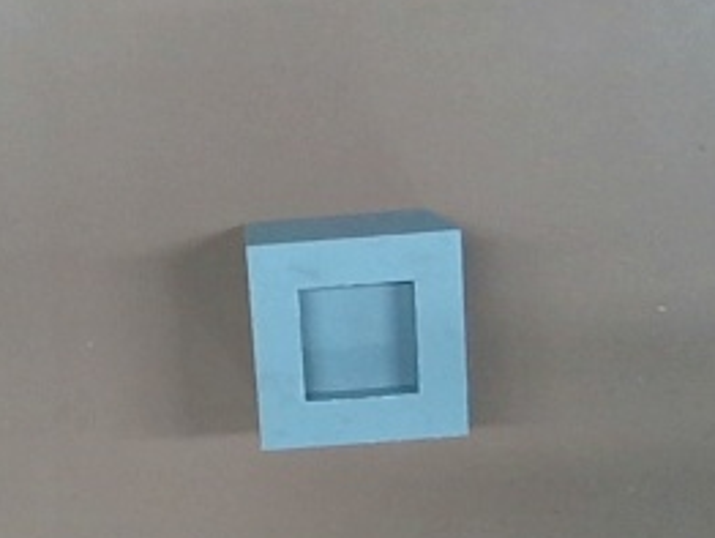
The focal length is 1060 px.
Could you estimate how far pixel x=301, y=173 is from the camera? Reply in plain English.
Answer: Seen from the camera, pixel x=301, y=173 lies at a depth of 51.6 centimeters.
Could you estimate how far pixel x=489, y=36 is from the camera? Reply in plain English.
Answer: Seen from the camera, pixel x=489, y=36 lies at a depth of 51.8 centimeters.
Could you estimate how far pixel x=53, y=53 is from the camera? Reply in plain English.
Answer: Seen from the camera, pixel x=53, y=53 lies at a depth of 49.2 centimeters.
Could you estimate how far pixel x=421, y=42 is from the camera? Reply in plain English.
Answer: Seen from the camera, pixel x=421, y=42 lies at a depth of 51.4 centimeters.
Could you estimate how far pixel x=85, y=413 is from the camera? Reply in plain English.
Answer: Seen from the camera, pixel x=85, y=413 lies at a depth of 52.2 centimeters.
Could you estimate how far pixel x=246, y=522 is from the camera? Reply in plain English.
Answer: Seen from the camera, pixel x=246, y=522 lies at a depth of 54.3 centimeters.
